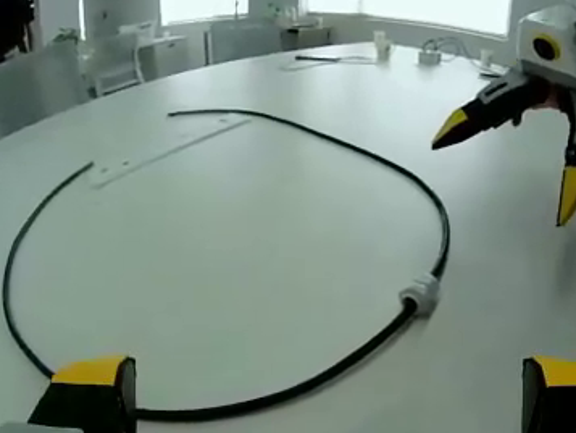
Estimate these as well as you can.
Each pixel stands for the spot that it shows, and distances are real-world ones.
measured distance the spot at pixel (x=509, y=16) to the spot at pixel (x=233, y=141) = 223.5 centimetres
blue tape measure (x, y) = blue tape measure not visible
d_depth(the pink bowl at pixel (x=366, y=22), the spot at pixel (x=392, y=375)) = no pink bowl visible
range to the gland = 21.7 centimetres
